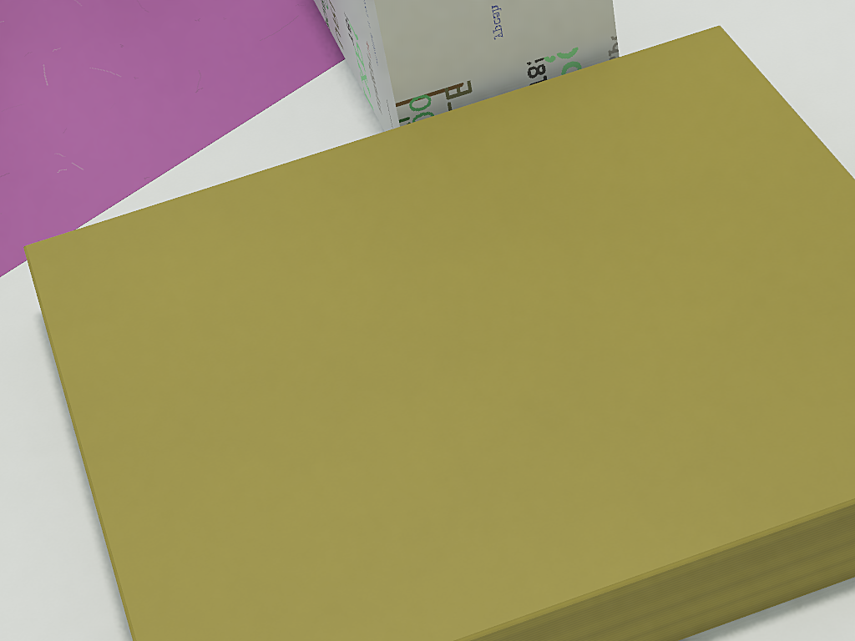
Roughly how far is the spot at (720,566) from the spot at (261,626) in the actual scene in centimeters? Number only. 9.9
Based on this photo, what's the distance between the spot at (509,187) and the spot at (154,229) in centimeters? Number only. 9.7
Depth order question: does the spot at (261,626) come after the spot at (509,187) going away from the camera? No.
Find the depth of the spot at (720,566). Answer in centimeters. Number only. 44.1
Give the depth of the spot at (154,229) relative to the camera. Answer in centimeters. Number only. 55.9
How far into the scene is the spot at (481,153), counting from the camera in centimeters? Number only. 56.2
What's the z-distance of the spot at (429,288) from the camera in centimeters? Number only. 52.1
Where along the depth axis is the spot at (70,73), counting from the camera in centimeters? Number only. 67.5
